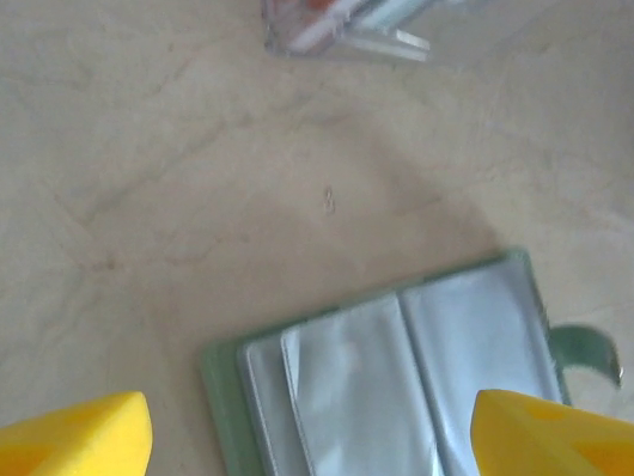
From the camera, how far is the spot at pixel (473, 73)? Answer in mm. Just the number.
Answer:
238
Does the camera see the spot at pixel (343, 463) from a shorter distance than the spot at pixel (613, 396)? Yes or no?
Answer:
Yes
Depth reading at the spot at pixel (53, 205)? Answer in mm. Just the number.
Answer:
162
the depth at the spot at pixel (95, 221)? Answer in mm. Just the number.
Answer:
166
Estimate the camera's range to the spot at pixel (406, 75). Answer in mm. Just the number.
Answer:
223
